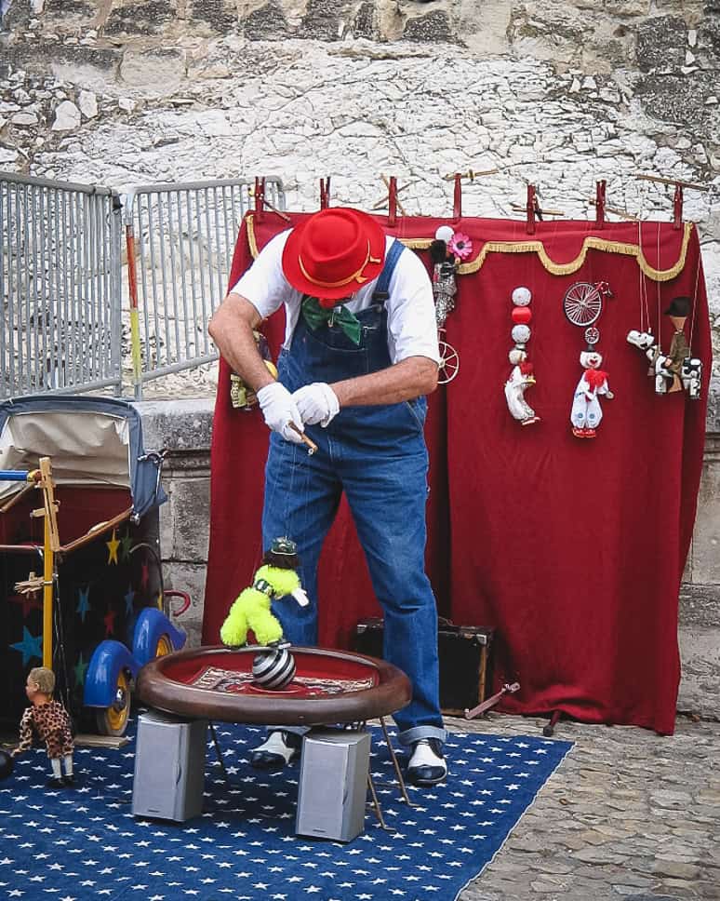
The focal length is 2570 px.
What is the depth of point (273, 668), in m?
7.000
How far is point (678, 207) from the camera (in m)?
9.334
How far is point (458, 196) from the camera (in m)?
9.599
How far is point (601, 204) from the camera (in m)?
9.470
